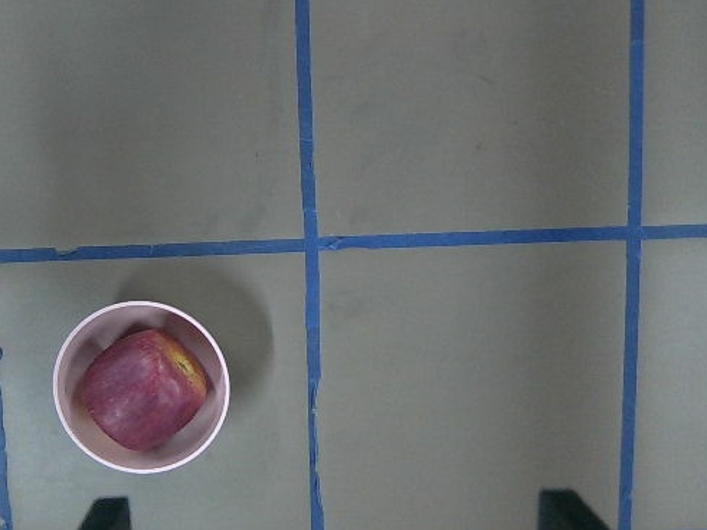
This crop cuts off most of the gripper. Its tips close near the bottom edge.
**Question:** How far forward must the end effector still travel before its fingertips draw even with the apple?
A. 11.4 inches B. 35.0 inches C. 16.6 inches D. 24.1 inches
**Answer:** A

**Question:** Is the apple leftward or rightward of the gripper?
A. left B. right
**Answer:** A

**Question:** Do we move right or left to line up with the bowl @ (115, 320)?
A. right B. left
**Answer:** B

